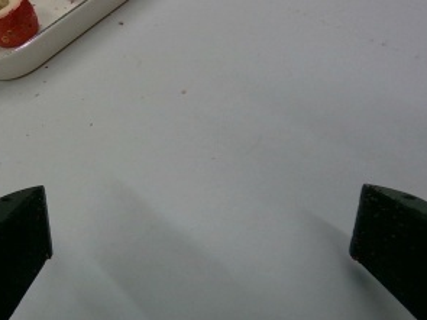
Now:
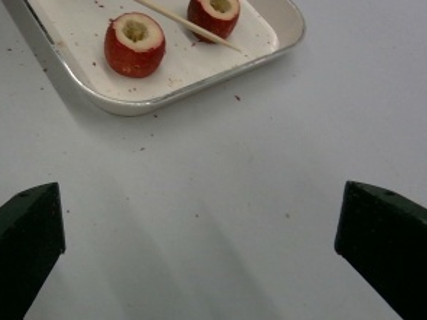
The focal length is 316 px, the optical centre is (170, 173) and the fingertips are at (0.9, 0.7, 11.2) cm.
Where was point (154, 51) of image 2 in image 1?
[15, 11]
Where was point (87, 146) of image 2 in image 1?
out of view
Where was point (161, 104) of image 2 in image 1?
[45, 53]
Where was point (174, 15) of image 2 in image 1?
out of view
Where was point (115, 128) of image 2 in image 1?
[12, 89]
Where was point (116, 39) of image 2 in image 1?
out of view
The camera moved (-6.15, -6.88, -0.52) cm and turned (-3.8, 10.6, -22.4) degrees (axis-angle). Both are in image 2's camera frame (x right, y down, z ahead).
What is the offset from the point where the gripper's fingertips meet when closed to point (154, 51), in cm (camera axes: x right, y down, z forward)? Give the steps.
Match in image 1: (15, 11)
Lens distortion: small
Without the rotation = (15, 11) rotated by (3.8, -10.6, 22.4) degrees = (20, -101)
Parallax in y = -101 - 51 = -152 px
Pixels from centre = -101 - 173 = -274 px
Depth = (focal length * move down - pixels from centre * move ahead) / parallax = (316 * (-6.88) - (-274) * (-0.52)) / (-152) = (-2174.08 - 142.48) / (-152) = -2316.56 / (-152) = 15.2 cm
Right of the camera = (x - centre x) * depth / focal length = (154 - 170) * 15.2 / 316 = -0.8 cm
Down from the camera = (y - centre y) * depth / focal length = (51 - 173) * 15.2 / 316 = -5.9 cm
Offset = (right, down, depth) - fingertips = (-0.8, -5.9, 15.2) - (0.9, 0.7, 11.2) = (-1.7, -6.6, 4.0) cm
Between the fingers? no
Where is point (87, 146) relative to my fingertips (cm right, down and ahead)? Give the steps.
Match in image 1: out of view, so can't triangulate
Depth ≈ 14.7 cm
Right of the camera = (x - centre x) * depth / focal length = (87 - 170) * 14.7 / 316 = -3.9 cm
Down from the camera = (y - centre y) * depth / focal length = (146 - 173) * 14.7 / 316 = -1.3 cm
Offset = (right, down, depth) - fingertips = (-3.9, -1.3, 14.7) - (0.9, 0.7, 11.2) = (-4.8, -2.0, 3.5) cm
Between the fingers? no
